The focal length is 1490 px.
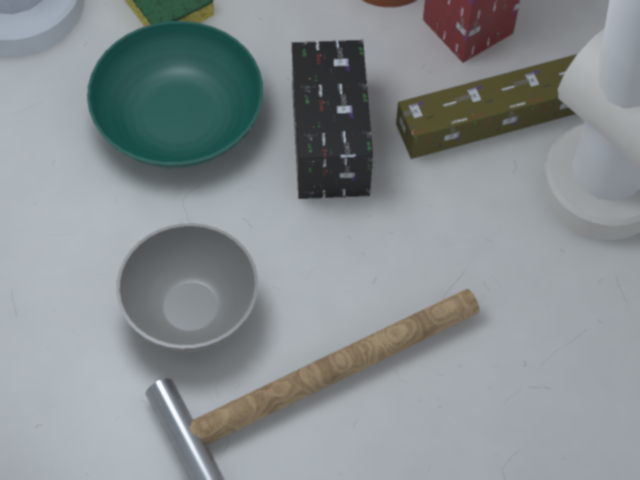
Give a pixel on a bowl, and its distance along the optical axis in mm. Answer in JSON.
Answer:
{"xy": [187, 286], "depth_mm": 1376}

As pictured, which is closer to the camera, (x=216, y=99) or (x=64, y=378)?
(x=64, y=378)

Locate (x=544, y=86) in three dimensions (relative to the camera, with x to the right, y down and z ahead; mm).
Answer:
(218, -149, 1449)

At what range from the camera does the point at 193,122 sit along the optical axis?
1.466 metres

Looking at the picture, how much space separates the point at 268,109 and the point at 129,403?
1.108ft

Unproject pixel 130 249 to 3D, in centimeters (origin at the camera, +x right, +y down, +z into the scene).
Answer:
(-17.8, 0.9, 139.9)

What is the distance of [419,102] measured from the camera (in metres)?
1.438

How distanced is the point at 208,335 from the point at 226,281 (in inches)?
2.19

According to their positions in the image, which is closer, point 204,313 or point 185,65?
point 204,313

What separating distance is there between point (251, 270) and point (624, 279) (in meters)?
0.348

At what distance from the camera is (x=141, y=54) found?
148.5 cm

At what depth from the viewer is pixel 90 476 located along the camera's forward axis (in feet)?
4.224

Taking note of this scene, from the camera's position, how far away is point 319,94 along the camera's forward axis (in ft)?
4.599

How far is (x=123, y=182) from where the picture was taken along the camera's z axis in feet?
4.711

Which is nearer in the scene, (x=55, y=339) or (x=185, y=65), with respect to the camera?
(x=55, y=339)

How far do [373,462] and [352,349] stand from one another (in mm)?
101

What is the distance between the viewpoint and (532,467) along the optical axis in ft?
4.253

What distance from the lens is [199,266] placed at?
1380 mm
